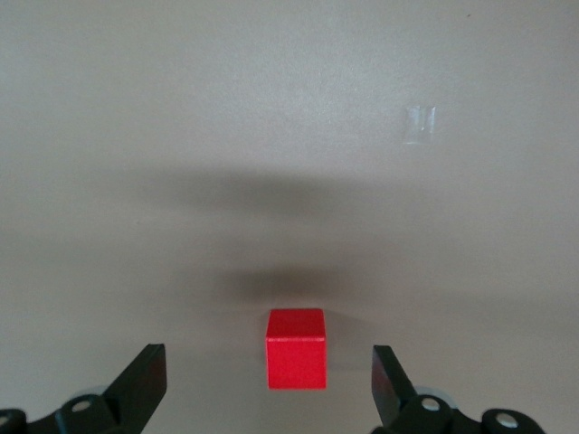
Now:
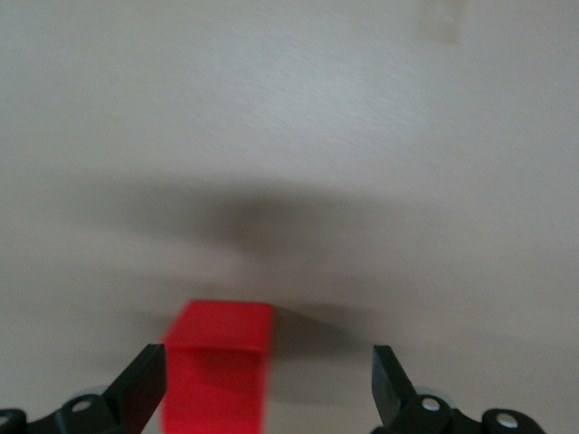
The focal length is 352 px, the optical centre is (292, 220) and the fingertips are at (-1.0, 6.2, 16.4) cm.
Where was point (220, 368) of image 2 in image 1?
[297, 351]
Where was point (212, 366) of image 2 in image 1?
[293, 350]
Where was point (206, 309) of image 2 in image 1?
[282, 314]
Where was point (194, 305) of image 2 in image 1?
[273, 312]
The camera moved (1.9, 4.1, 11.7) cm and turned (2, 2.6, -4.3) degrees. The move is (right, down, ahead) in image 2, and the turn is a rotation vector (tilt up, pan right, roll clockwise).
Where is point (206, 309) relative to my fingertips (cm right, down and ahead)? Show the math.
Same point in image 1: (282, 314)
Lens distortion: small
Without the rotation = (282, 314) rotated by (-2, -2.6, 4.3) degrees = (258, 326)
Shift in x = 258 - 206 = 52 px
Pixels from centre = 258 - 292 = -34 px
Depth = (focal length * move right - pixels from centre * move ahead) / shift = (352 * 1.9 - (-34) * 11.7) / 52 = (668.8 - (-397.8)) / 52 = 1066.6 / 52 = 20.5 cm
Right of the camera = (x - centre x) * depth / focal length = (206 - 292) * 20.5 / 352 = -5.0 cm
Down from the camera = (y - centre y) * depth / focal length = (309 - 220) * 20.5 / 352 = 5.2 cm
From the fingertips = (right, down, depth) - fingertips = (-5.0, 5.2, 20.5) - (-1.0, 6.2, 16.4) = (-4.0, -1.0, 4.1) cm
Between the fingers? no
